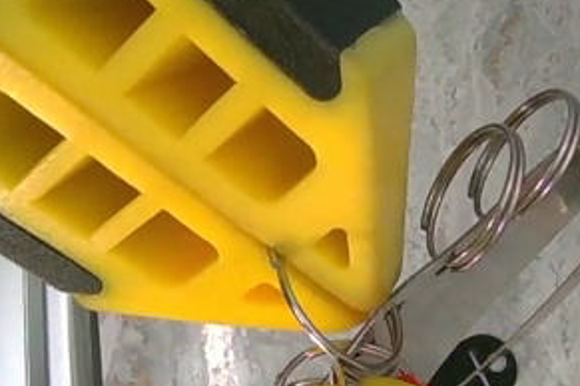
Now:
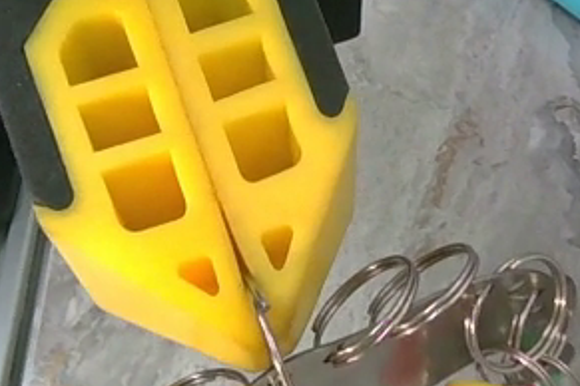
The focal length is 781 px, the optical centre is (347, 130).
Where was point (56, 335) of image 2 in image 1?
hidden
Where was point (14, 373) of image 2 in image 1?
hidden
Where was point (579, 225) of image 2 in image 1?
out of view
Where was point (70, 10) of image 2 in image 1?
moved
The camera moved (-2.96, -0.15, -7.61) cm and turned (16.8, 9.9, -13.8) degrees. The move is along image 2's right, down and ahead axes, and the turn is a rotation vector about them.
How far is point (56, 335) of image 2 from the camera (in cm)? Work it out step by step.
In image 1: hidden, so can't triangulate
Depth by eye ≈ 34.2 cm
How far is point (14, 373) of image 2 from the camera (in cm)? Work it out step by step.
In image 1: hidden, so can't triangulate
Depth by eye ≈ 33.3 cm
